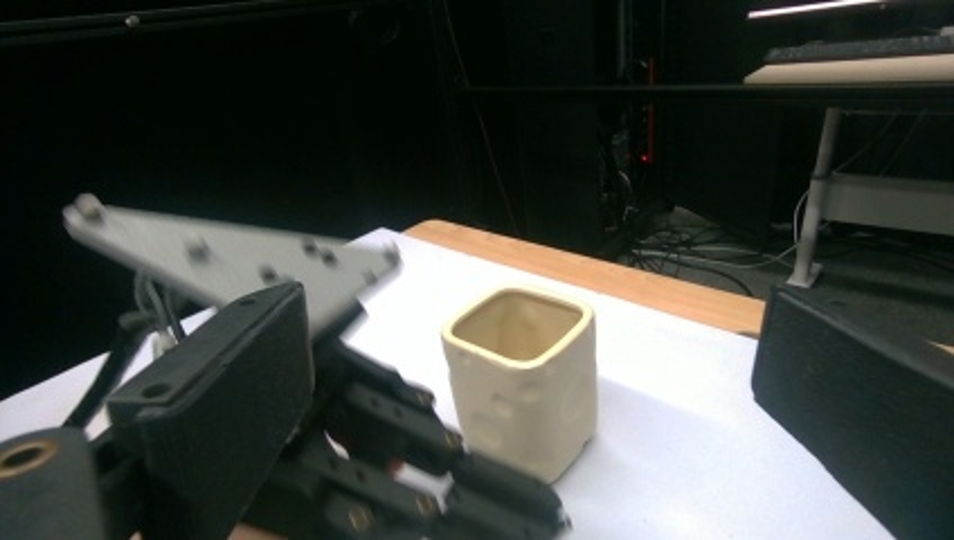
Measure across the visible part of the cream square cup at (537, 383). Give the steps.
True size ≈ 9.2 cm
Edges: (452, 385), (594, 382)
Size in pixels = √((594 − 452)² + (385 − 382)²) = 142 px
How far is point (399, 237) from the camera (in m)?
0.759
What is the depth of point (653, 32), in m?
1.928
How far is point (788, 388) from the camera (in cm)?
8.1
